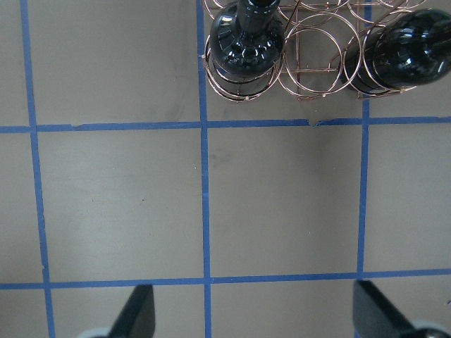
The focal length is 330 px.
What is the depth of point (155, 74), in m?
0.461
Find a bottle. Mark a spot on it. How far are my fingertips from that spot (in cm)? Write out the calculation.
Where the fingertips would meet: at (251, 289), depth ≈ 16.0 cm
Bottle: at (246, 32), depth ≈ 26.6 cm
Forward = object depth - fingertip depth = 26.6 - 16.0 = 10.6 cm
Right of the fingertips ≈ 0.3 cm
Down from the fingertips ≈ -17.0 cm
Distance = √(forward² + right² + down²) = √(10.6² + 0.3² + (-17.0)²) = 20.0 cm
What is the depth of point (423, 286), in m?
0.514
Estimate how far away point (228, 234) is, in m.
0.494
